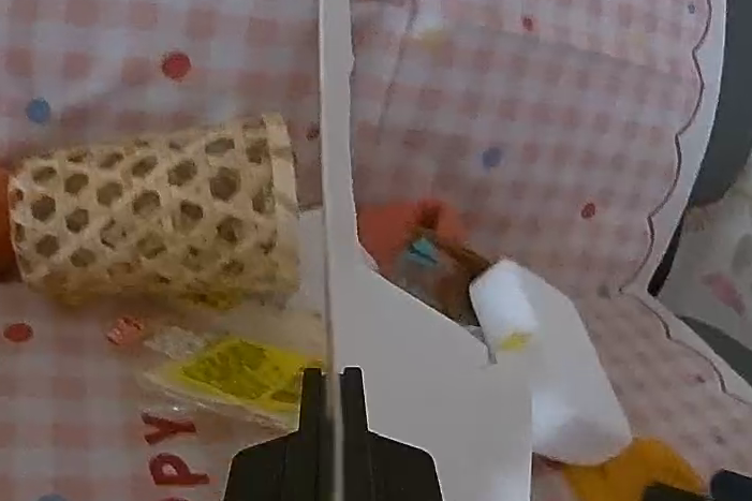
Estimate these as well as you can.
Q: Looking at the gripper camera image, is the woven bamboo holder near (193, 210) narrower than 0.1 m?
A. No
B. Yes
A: B
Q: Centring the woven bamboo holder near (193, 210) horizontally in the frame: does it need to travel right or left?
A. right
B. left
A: A
